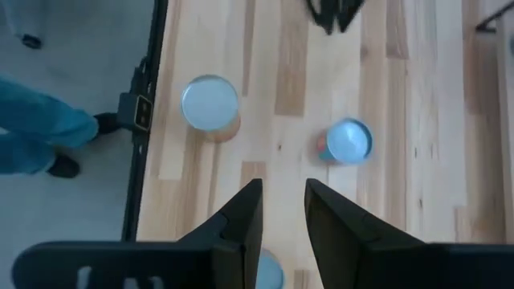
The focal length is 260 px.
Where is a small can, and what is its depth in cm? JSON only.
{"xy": [210, 103], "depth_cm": 30.3}
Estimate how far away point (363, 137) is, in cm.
35.7
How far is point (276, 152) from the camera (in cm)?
40.0
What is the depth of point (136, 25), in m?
1.268
